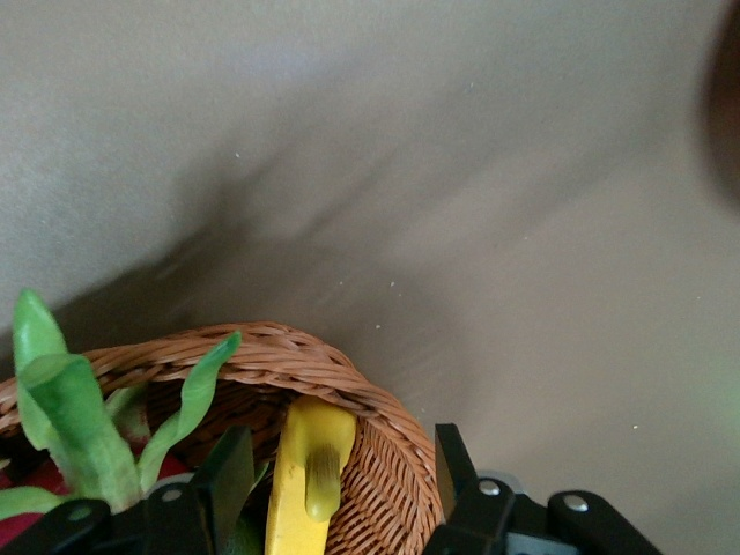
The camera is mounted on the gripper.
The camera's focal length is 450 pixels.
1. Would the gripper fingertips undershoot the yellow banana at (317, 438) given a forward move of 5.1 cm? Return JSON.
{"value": false}
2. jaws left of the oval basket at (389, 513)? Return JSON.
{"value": true}
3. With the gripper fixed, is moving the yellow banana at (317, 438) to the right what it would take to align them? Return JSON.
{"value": true}
